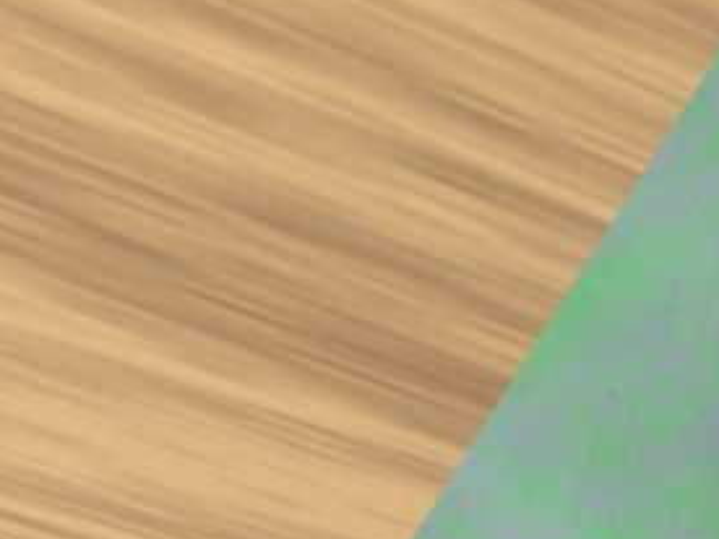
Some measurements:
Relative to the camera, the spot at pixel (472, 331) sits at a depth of 7.9 inches.
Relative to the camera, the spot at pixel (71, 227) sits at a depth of 7.5 inches.
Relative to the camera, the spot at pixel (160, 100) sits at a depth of 7.2 inches.
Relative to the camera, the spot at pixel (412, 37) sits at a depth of 7.0 inches.
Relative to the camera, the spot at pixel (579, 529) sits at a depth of 8.7 inches.
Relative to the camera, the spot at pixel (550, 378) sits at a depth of 8.1 inches.
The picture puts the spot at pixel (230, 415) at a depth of 8.2 inches.
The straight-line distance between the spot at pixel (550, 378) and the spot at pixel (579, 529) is 1.2 inches.
